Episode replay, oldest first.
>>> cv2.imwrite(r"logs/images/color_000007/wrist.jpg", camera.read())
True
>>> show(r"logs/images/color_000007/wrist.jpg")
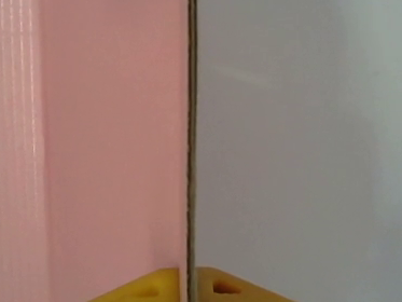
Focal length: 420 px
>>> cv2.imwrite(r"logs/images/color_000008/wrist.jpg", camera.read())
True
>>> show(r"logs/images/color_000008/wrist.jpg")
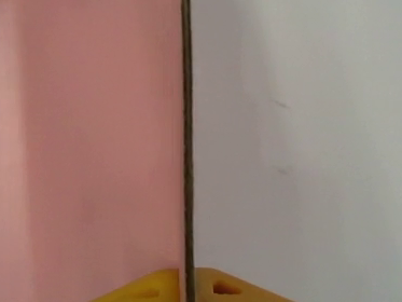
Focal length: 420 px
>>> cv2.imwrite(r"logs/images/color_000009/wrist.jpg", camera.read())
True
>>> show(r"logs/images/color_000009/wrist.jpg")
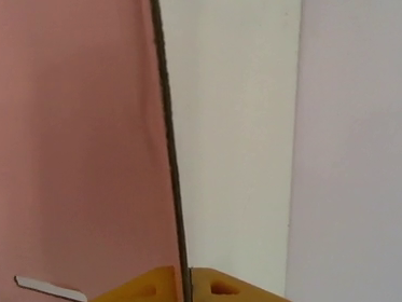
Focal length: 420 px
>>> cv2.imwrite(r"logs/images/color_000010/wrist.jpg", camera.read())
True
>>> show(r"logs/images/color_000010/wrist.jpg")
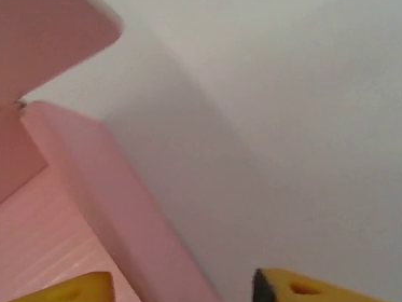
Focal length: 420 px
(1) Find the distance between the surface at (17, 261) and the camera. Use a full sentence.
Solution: Along the camera's viewing axis, the surface at (17, 261) is 129 mm out.
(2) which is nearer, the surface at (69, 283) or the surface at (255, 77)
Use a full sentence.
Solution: Of the surface at (69, 283) and the surface at (255, 77), the shallower in depth is the surface at (69, 283).
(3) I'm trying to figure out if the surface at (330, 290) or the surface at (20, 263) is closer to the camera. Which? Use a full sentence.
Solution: Of the surface at (330, 290) and the surface at (20, 263), the camera is closer to the surface at (330, 290).
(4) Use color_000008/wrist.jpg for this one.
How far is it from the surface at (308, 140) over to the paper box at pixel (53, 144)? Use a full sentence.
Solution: distance from the surface at (308, 140) to the paper box at pixel (53, 144) is roughly 161 mm
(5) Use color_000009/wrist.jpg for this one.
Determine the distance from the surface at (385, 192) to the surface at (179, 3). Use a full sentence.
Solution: Between the surface at (385, 192) and the surface at (179, 3), the distance is 204 mm.
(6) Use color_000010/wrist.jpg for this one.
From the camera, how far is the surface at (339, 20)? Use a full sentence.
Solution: From the lens, the surface at (339, 20) is about 129 mm away.
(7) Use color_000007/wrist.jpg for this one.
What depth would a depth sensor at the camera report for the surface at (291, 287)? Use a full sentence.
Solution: Relative to the camera, the surface at (291, 287) sits at a depth of 217 mm.
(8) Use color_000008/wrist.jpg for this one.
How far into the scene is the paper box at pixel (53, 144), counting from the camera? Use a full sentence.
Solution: The paper box at pixel (53, 144) appears at a camera distance of 155 mm.
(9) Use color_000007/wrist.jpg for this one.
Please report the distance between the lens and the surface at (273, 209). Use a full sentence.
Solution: The estimated depth of the surface at (273, 209) from the camera is 219 mm.
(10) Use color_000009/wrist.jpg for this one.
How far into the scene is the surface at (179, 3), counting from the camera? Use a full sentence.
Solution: The estimated depth of the surface at (179, 3) from the camera is 210 mm.
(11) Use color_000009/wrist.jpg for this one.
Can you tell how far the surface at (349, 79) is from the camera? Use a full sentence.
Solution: In camera coordinates, the surface at (349, 79) has a depth of 317 mm.
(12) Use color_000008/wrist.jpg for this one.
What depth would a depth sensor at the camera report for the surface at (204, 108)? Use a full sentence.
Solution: The camera is separated from the surface at (204, 108) by 228 mm.
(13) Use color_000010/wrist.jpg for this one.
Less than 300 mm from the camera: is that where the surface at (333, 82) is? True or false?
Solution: True.
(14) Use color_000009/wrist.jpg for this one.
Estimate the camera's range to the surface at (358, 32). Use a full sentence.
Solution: The surface at (358, 32) appears at a camera distance of 308 mm.
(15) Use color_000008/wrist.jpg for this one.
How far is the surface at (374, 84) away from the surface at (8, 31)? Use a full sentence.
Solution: The direct distance between the surface at (374, 84) and the surface at (8, 31) works out to 236 mm.
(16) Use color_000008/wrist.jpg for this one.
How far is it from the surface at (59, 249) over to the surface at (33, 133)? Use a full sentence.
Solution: A string stretched from the surface at (59, 249) to the surface at (33, 133) would measure 46 mm.
